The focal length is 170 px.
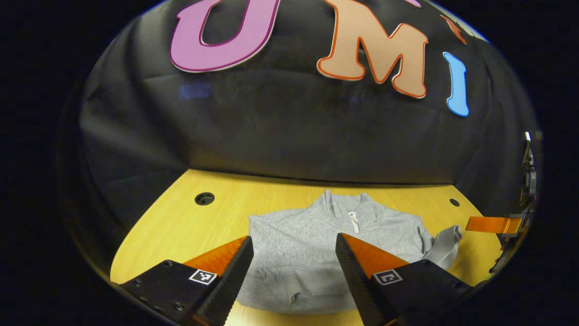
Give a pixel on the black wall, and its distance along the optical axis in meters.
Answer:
(277, 131), 0.379 meters

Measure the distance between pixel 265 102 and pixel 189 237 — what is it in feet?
1.179

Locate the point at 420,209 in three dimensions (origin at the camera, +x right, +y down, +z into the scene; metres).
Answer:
(0.376, 0.151, 0.347)

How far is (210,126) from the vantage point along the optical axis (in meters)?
0.374

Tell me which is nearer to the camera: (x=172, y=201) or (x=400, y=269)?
(x=400, y=269)

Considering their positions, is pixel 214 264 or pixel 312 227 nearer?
pixel 214 264

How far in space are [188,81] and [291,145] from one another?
324mm

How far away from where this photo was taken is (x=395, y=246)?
0.255 meters

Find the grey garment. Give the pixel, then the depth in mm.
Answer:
(323, 251), 263 mm

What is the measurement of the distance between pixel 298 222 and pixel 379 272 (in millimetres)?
269

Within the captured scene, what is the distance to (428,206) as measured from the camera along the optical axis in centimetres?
35.3

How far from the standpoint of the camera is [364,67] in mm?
278

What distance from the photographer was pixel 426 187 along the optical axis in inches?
17.23

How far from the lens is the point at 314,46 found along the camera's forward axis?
0.257 metres

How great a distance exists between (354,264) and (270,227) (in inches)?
9.69

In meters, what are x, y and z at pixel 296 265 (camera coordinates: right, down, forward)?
(0.010, 0.202, 0.235)

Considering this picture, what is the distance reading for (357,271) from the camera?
0.076 metres

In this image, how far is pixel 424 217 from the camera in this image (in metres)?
0.319

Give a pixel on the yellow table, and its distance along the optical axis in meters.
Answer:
(174, 229), 0.260 meters

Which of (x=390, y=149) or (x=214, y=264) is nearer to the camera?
(x=214, y=264)
